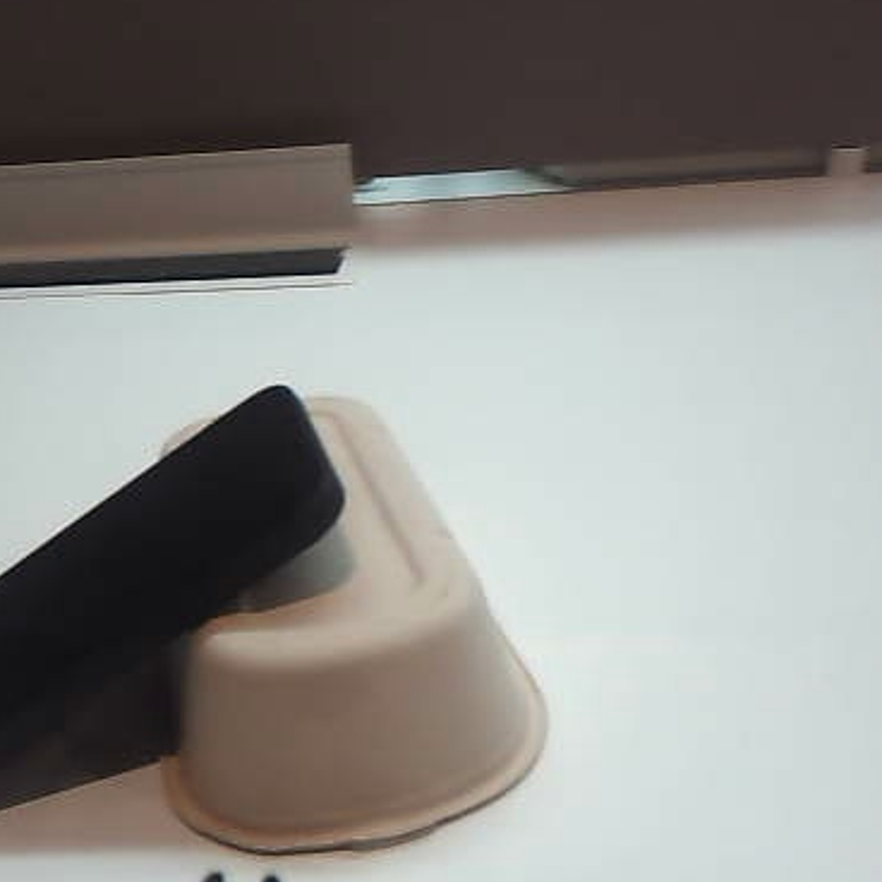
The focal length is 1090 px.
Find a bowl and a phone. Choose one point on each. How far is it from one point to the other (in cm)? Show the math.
Bowl: pixel (370, 703), depth ≈ 28.7 cm
Phone: pixel (106, 609), depth ≈ 31.1 cm
Gap in the image plane ≈ 7.8 cm
Depth gap = 31.1 − 28.7 = 2.4 cm
Distance = √(gap in the image plane² + depth gap²) = √(7.8² + 2.4²) = 8.2 cm
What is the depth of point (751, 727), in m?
0.314
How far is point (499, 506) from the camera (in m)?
0.429
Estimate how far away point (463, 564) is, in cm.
30.9
